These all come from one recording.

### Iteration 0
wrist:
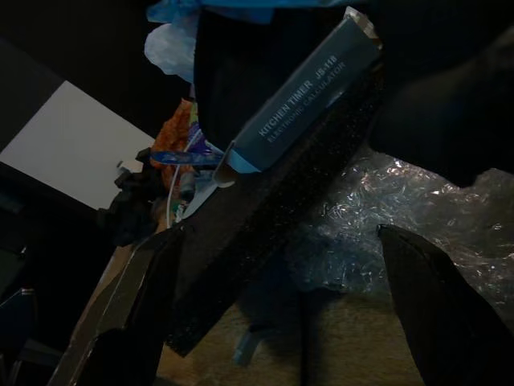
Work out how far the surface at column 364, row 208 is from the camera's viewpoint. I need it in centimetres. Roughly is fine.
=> 15 centimeters.
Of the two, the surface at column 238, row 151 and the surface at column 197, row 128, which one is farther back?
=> The surface at column 197, row 128.
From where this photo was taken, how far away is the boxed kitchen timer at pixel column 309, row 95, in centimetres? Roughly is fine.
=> 15 centimeters.

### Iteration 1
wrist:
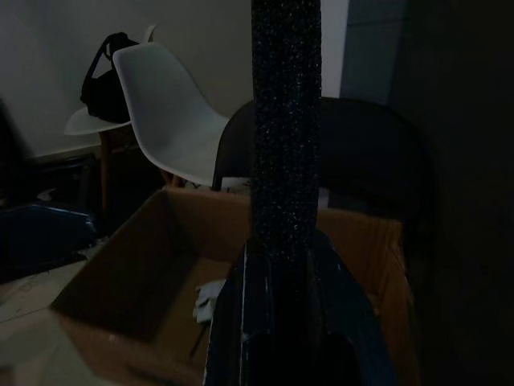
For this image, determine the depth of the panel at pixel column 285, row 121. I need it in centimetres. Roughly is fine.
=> 8 centimeters.
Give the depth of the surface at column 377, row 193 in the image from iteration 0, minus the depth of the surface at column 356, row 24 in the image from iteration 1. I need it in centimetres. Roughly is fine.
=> -41 centimeters.

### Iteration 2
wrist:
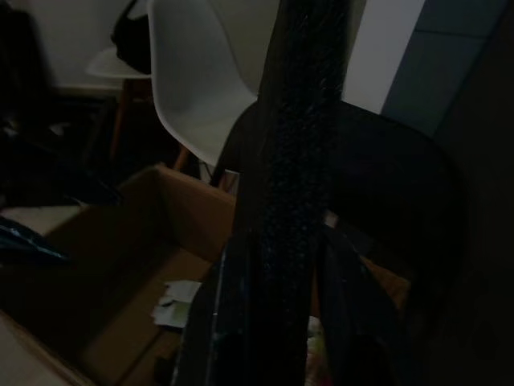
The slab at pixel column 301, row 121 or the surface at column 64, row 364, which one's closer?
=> The slab at pixel column 301, row 121.
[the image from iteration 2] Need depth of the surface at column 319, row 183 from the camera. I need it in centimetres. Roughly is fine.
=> 8 centimeters.

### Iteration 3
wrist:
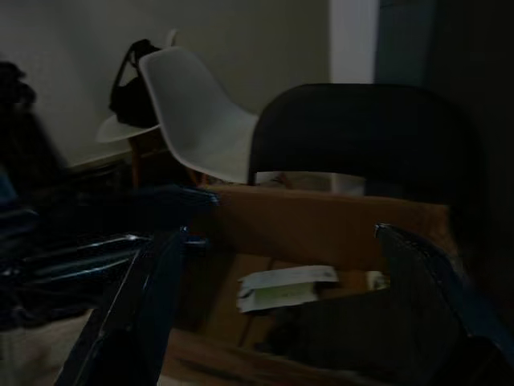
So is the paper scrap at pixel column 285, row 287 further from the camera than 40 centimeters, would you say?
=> Yes.

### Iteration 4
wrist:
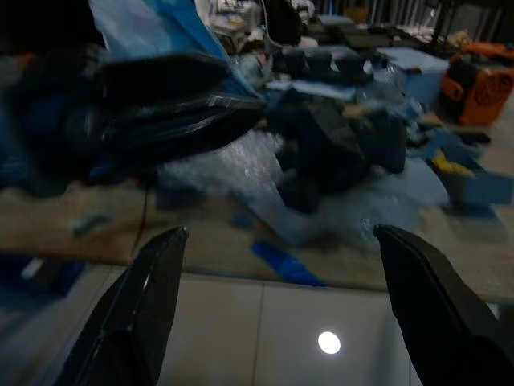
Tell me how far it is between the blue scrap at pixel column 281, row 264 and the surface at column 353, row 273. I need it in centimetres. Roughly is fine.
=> 6 centimeters.
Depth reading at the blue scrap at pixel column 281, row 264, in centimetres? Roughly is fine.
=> 26 centimeters.
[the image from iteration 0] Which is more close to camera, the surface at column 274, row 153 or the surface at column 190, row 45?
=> The surface at column 274, row 153.
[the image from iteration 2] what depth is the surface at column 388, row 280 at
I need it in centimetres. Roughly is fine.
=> 43 centimeters.
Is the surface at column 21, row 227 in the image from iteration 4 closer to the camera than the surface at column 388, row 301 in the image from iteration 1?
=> Yes.
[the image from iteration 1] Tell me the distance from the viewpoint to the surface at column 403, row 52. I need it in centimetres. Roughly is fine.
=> 59 centimeters.
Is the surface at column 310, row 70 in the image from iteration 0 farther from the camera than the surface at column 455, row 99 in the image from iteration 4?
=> No.
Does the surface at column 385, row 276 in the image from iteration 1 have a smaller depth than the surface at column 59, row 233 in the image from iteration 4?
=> No.
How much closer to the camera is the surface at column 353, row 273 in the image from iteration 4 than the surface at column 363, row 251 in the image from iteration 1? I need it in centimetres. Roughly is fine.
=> 30 centimeters.
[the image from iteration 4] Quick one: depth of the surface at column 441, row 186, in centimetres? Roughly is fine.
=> 30 centimeters.
